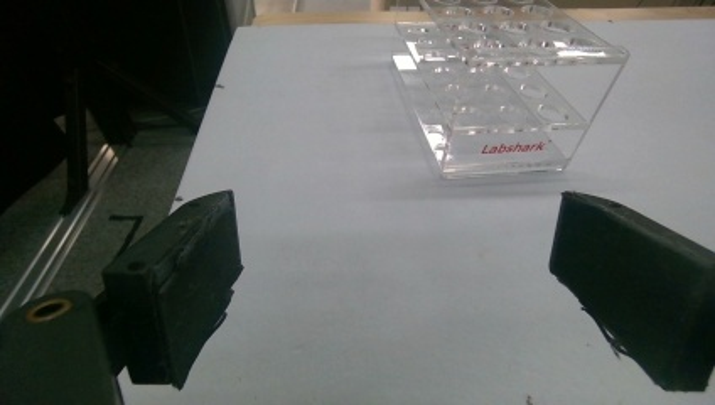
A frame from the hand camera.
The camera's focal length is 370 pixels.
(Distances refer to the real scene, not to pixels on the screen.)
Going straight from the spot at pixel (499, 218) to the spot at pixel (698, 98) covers 233 mm.
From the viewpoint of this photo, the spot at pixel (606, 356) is 143 mm away.
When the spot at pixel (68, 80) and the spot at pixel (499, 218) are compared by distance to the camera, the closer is the spot at pixel (499, 218).
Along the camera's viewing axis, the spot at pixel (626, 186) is 212 mm out.
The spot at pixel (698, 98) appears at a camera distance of 286 mm.
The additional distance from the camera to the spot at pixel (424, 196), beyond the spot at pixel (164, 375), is 138 mm.
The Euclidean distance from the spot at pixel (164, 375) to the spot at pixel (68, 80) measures 1282 mm.
